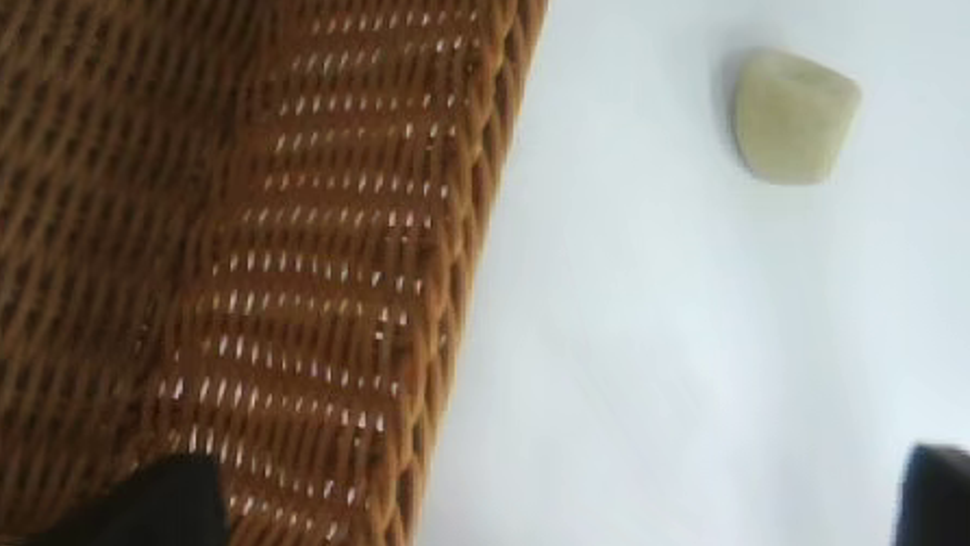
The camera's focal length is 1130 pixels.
Prompt: To push the pastry aside, should the gripper travel along the right or left part of the frame?
Response: Right.

Prompt: On which side should I place a label so it stays clear of the pastry, right or left?
Response: Left.

